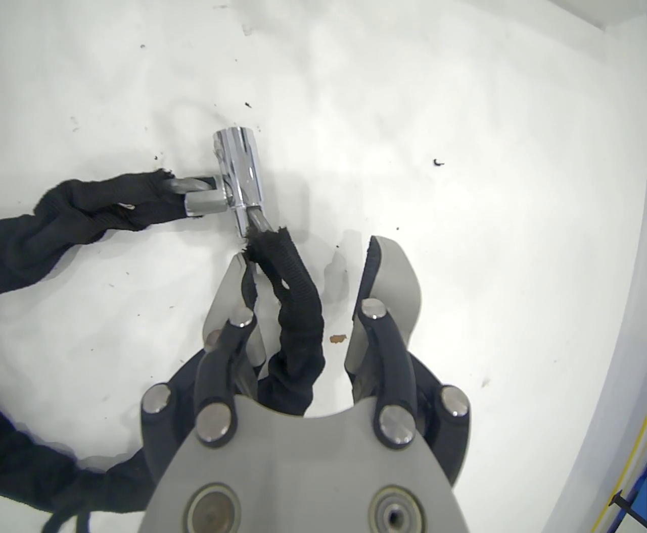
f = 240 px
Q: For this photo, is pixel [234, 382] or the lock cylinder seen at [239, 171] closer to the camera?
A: The nearer one is pixel [234, 382].
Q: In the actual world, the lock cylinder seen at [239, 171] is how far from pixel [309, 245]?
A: Close to 5.2 cm.
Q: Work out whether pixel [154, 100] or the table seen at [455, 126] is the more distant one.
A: The table seen at [455, 126] is further.
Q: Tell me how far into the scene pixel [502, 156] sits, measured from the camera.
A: About 14.9 cm.
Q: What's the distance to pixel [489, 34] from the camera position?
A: Roughly 13.2 cm from the viewpoint.
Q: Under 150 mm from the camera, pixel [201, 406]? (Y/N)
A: Y
